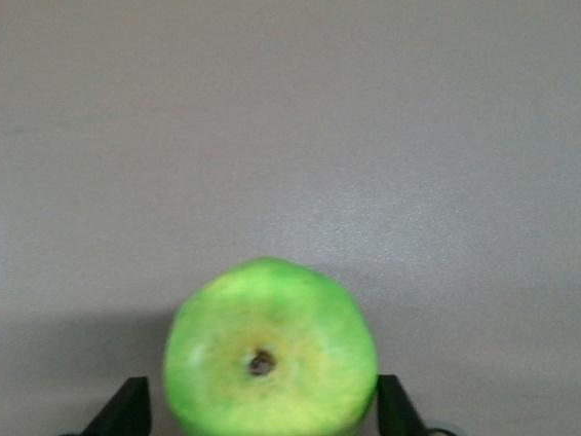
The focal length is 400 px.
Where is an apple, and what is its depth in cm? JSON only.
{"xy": [271, 377], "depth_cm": 12.5}
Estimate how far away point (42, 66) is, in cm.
19.4
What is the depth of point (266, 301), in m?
0.128
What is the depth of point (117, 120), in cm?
19.1
